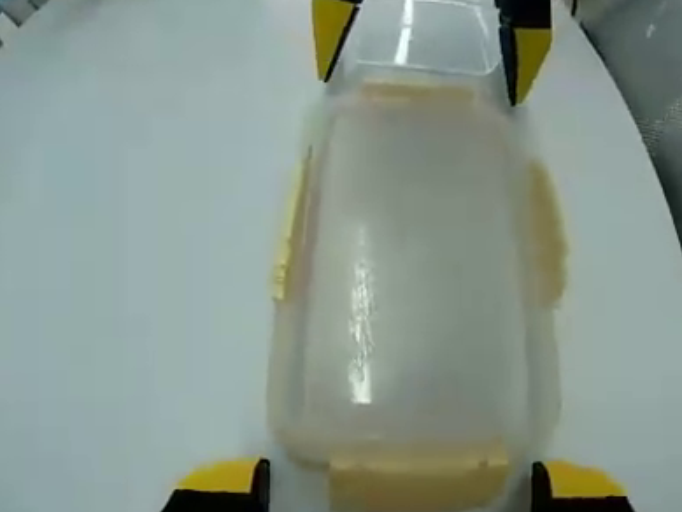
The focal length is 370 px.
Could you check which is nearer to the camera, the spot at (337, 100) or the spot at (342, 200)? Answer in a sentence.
Of the spot at (337, 100) and the spot at (342, 200), the camera is closer to the spot at (342, 200).

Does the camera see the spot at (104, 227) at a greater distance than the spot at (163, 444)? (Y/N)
Y

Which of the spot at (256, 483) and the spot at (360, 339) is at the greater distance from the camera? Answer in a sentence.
When the spot at (256, 483) and the spot at (360, 339) are compared by camera distance, the farther is the spot at (360, 339).

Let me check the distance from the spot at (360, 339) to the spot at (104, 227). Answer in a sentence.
From the spot at (360, 339) to the spot at (104, 227) it is 15.7 centimeters.

